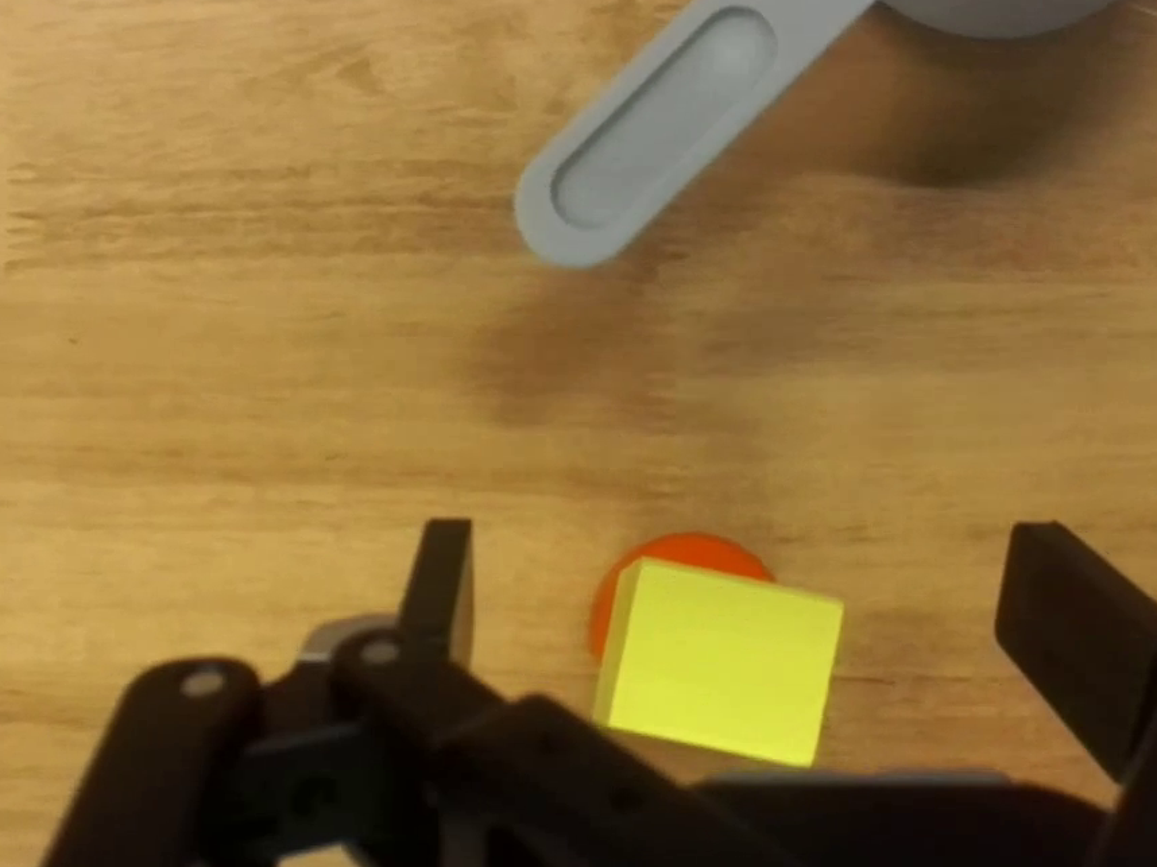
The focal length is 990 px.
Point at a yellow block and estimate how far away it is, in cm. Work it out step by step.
Position in the image: (716, 669)
Edges: (610, 638), (828, 684)
Span in pixels = sqrt((828 - 610)^2 + (684 - 638)^2) = 223 px
Physical span ≈ 3.6 cm
Depth = focal length * physical span / span in pixels = 990 * 3.6 / 223 = 16.0 cm
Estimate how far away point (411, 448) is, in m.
0.198
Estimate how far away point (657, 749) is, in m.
0.198
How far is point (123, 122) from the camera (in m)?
0.199
